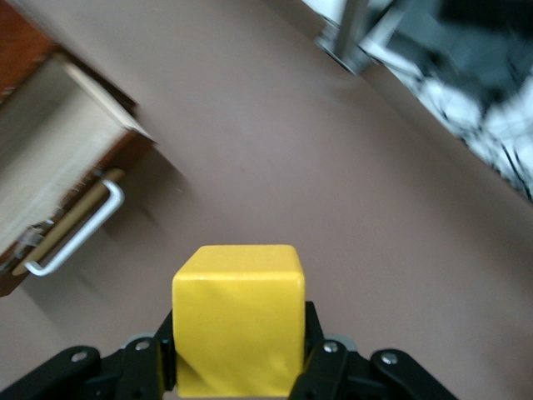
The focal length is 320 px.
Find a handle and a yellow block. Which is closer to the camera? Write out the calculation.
Handle: at (112, 204), depth ≈ 45.1 cm
Yellow block: at (239, 295), depth ≈ 11.9 cm
Depths: 11.9 < 45.1
Closer: yellow block
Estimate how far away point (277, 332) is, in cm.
12.0
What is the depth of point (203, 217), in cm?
58.0
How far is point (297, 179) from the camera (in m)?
0.574
